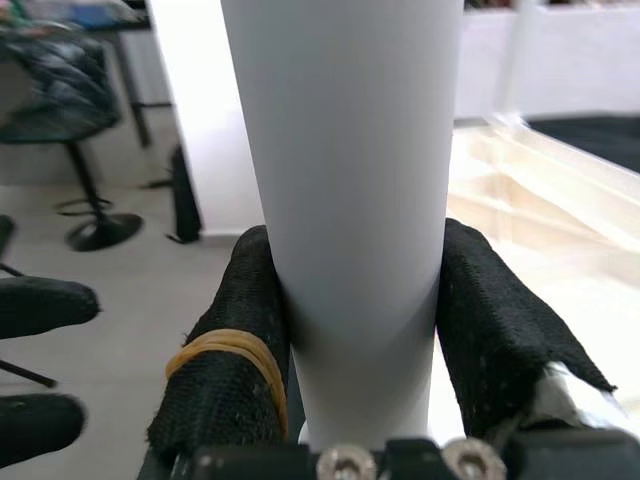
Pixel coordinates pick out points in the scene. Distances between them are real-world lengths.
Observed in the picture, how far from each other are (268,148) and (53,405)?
0.491ft

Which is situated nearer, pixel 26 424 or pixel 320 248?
pixel 320 248

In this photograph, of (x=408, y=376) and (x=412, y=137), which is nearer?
(x=412, y=137)

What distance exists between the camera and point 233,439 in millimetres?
65

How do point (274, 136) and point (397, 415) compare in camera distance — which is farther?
point (397, 415)

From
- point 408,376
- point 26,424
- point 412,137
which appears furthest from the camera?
point 26,424

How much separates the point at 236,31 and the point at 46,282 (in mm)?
198

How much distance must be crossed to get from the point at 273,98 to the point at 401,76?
1.9cm

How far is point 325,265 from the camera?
6.9 cm

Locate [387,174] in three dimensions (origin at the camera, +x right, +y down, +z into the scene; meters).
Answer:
(0.010, -0.009, 0.062)

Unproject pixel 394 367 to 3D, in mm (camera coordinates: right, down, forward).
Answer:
(14, 27, 82)

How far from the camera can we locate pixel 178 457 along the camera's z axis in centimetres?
6.3

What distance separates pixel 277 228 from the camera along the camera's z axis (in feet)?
0.233

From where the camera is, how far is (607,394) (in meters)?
0.064

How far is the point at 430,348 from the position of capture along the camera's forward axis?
3.45 inches

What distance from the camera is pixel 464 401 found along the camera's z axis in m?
0.067

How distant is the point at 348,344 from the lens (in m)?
0.077

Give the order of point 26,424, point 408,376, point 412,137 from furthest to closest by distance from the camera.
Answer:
point 26,424, point 408,376, point 412,137

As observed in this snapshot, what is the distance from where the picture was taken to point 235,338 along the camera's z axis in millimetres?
62

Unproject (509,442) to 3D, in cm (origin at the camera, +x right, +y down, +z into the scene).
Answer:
(2.8, 3.1, 6.0)

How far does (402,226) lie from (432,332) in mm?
31
